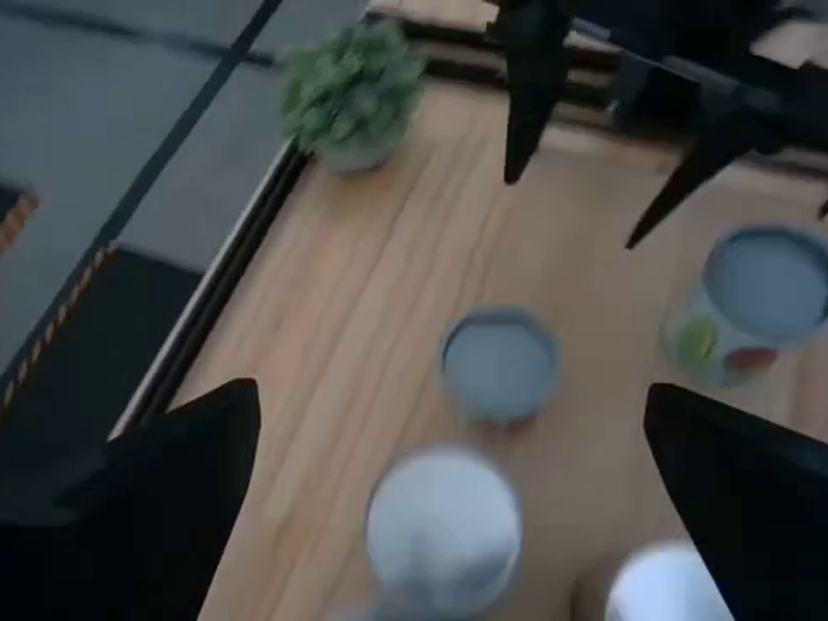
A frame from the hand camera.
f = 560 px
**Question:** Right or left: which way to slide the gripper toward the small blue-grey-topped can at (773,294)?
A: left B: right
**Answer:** B

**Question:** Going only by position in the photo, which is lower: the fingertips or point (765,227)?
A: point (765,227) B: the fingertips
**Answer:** B

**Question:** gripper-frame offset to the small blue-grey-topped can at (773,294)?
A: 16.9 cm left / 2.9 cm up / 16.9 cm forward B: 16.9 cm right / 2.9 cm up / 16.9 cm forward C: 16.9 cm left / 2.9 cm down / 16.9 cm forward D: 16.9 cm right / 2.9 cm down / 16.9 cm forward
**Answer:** D

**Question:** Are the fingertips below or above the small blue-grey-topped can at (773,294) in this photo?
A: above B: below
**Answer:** B

